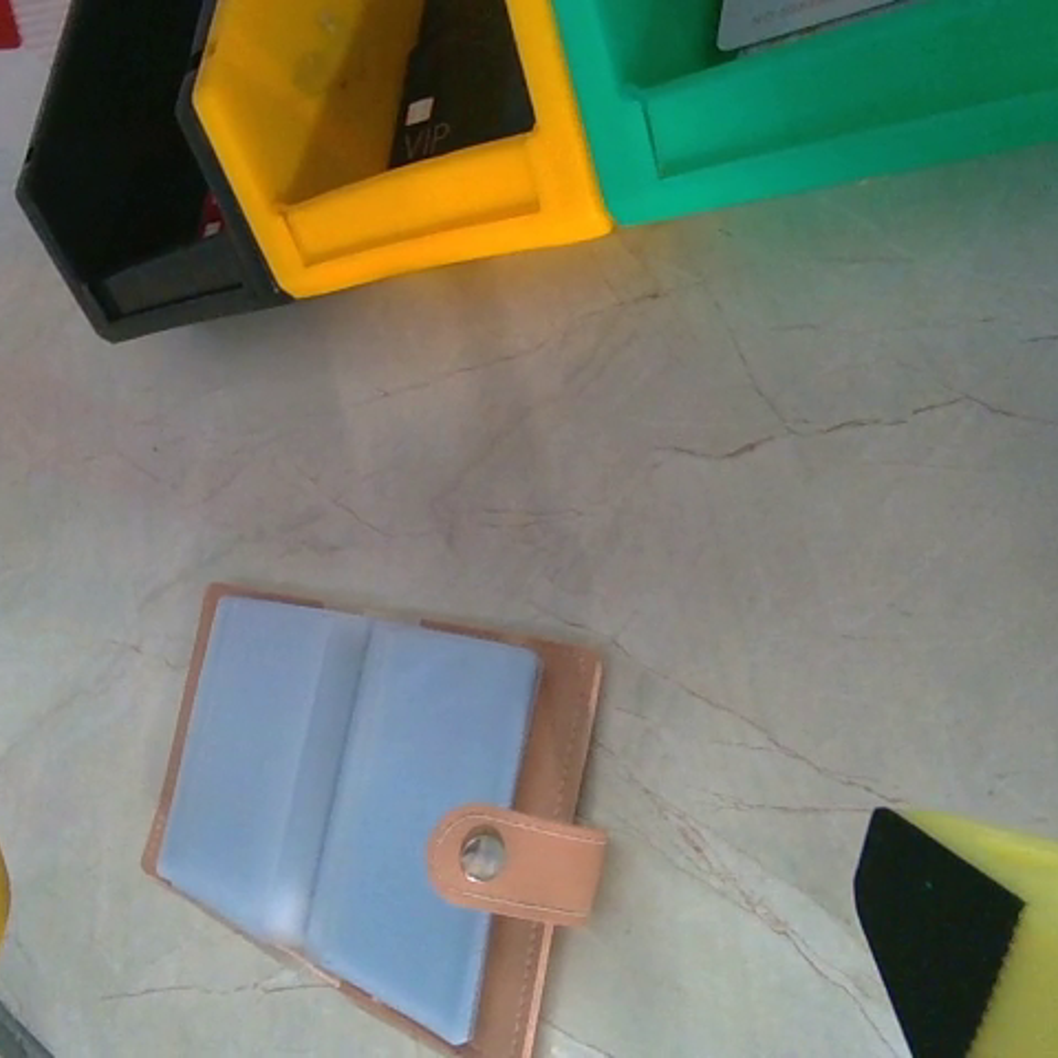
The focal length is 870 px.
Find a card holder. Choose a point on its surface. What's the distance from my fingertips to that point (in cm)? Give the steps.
Where the fingertips would meet: pixel (431, 858), depth ≈ 9.3 cm
Card holder: pixel (366, 810), depth ≈ 23.9 cm
Forward = object depth − fingertip depth = 23.9 − 9.3 = 14.6 cm
Right of the fingertips ≈ -1.5 cm
Down from the fingertips ≈ 4.2 cm
Total distance = √(forward² + right² + down²) = √(14.6² + (-1.5)² + 4.2²) = 15.3 cm
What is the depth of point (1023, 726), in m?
0.160
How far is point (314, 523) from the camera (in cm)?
29.9
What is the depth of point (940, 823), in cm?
8.4
